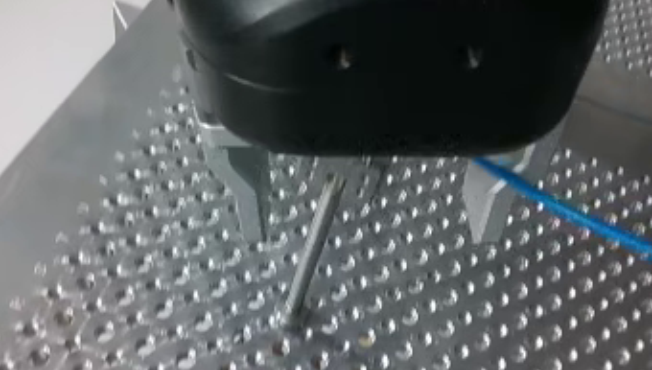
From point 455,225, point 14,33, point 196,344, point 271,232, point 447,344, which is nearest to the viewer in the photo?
point 196,344

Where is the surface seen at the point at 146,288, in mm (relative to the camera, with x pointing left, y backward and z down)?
(90, -291, 52)

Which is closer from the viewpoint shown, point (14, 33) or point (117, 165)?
point (117, 165)

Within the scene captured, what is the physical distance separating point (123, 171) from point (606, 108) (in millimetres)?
366

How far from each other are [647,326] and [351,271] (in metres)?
0.18

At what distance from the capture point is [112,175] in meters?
0.33

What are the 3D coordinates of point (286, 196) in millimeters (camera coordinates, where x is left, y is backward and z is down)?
(23, -344, 7)

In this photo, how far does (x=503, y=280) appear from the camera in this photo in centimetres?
33.7

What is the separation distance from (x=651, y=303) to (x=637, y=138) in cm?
15.1

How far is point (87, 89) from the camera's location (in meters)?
0.37

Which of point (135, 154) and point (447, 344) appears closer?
point (447, 344)

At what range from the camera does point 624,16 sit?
56.4 cm

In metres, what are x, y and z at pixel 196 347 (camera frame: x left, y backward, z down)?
(0.062, -0.277, 0.078)

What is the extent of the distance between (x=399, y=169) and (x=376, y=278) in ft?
0.28

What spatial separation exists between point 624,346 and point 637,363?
11 millimetres

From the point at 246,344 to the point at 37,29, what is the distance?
264mm

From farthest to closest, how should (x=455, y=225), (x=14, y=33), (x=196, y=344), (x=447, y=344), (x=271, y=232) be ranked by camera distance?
1. (x=14, y=33)
2. (x=455, y=225)
3. (x=271, y=232)
4. (x=447, y=344)
5. (x=196, y=344)

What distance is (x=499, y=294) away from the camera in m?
0.33

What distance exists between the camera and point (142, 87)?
1.239 feet

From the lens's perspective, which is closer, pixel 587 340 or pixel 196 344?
pixel 196 344

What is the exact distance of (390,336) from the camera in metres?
0.30

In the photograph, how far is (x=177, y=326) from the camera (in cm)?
28.2

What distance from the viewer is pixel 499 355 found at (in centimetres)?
30.6
